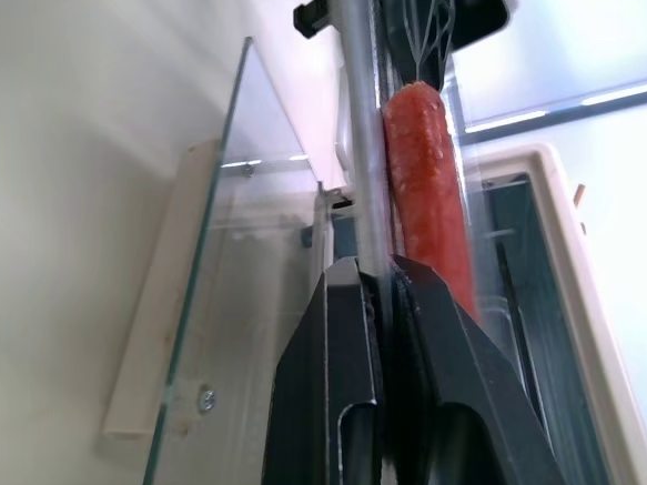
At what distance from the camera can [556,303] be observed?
0.245 m

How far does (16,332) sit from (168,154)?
12.7cm

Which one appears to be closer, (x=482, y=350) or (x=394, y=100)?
(x=482, y=350)

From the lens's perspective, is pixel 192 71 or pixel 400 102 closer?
pixel 400 102

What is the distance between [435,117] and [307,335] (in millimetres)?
64

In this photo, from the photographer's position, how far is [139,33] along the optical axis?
0.766 feet

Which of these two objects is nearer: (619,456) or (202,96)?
(619,456)

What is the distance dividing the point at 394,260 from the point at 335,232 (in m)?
0.247

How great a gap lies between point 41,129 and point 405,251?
5.80 inches

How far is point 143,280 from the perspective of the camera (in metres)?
0.198

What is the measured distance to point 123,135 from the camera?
0.206 m

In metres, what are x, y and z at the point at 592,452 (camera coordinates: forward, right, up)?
(0.214, 0.130, -0.102)

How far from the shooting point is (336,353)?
6.4cm

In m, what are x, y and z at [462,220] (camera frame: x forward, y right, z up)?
(0.104, 0.032, 0.005)

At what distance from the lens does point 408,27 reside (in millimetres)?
124

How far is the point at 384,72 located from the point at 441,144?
0.032 m

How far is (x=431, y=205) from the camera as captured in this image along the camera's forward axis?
9.9 cm

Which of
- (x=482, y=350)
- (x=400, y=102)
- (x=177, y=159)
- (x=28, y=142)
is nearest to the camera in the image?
(x=482, y=350)

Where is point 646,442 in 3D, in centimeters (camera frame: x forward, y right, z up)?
(18.9, 13.7, -8.5)

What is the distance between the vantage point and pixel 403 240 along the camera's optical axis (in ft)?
0.325

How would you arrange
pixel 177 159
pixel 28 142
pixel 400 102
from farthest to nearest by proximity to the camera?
pixel 177 159
pixel 28 142
pixel 400 102

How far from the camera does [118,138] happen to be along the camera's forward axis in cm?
20.1

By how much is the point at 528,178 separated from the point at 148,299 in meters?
0.231
